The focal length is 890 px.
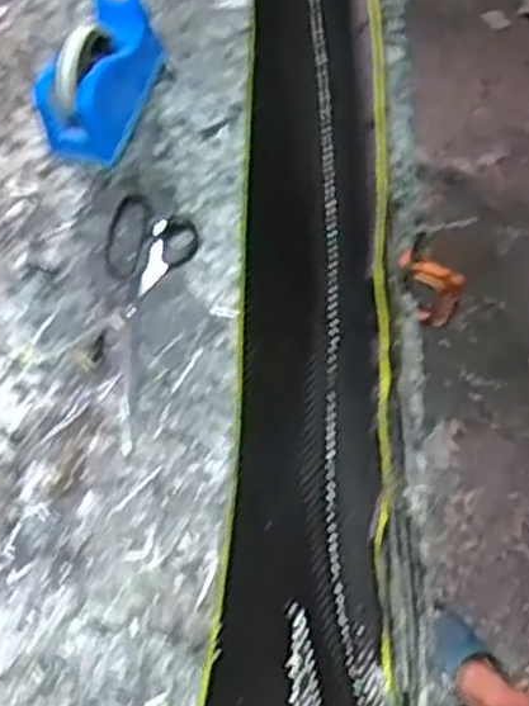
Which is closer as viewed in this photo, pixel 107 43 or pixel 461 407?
pixel 107 43

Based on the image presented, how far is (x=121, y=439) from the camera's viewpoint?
745mm

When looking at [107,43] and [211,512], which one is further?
[107,43]

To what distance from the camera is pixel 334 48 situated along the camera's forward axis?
852 mm

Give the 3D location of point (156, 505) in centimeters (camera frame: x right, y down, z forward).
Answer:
(-8.4, 11.9, 71.9)

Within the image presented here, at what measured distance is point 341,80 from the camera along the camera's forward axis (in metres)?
0.83

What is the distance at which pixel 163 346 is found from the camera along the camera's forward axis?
2.553 ft

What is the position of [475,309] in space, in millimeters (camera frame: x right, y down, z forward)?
(400, -82, 1662)

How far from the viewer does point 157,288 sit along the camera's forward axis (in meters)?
0.81

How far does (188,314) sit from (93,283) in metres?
0.09

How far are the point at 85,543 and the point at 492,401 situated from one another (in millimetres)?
1028

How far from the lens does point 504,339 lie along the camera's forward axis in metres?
1.64

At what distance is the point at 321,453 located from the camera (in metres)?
0.70

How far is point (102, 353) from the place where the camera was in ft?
2.55

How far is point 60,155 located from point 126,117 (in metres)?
0.07

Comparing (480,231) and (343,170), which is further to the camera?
(480,231)

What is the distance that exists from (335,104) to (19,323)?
0.35 metres

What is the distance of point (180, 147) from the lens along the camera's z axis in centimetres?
87.7

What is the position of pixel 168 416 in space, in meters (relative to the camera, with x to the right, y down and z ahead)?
(-0.079, 0.052, 0.750)

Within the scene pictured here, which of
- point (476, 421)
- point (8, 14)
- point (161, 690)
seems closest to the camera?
point (161, 690)

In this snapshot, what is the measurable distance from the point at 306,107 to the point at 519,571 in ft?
3.00

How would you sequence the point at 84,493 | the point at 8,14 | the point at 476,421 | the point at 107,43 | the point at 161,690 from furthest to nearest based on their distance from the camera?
1. the point at 476,421
2. the point at 8,14
3. the point at 107,43
4. the point at 84,493
5. the point at 161,690

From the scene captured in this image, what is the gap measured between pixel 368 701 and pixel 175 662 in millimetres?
155
